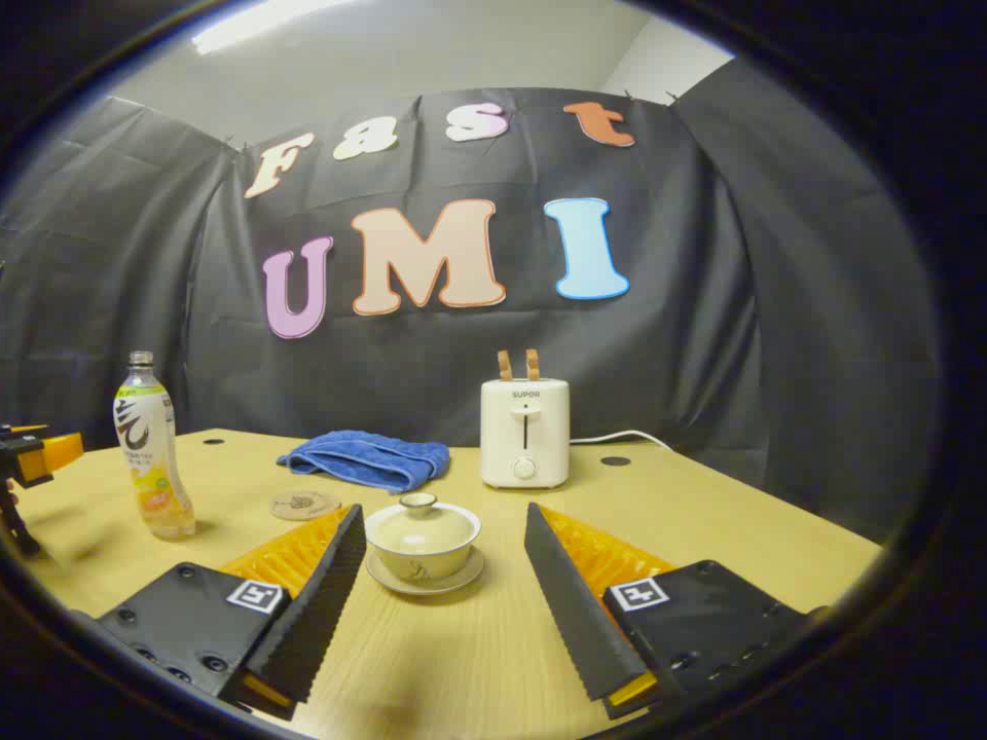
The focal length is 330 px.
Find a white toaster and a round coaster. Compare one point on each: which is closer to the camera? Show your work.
White toaster: at (522, 433), depth: about 46.8 cm
Round coaster: at (302, 506), depth: about 38.4 cm
Depths: 38.4 < 46.8
Answer: round coaster
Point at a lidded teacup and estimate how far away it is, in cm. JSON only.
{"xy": [422, 537], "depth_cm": 21.9}
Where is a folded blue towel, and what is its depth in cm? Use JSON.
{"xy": [367, 456], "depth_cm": 52.8}
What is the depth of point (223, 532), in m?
0.27
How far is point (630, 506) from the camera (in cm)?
36.5
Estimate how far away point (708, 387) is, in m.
0.63
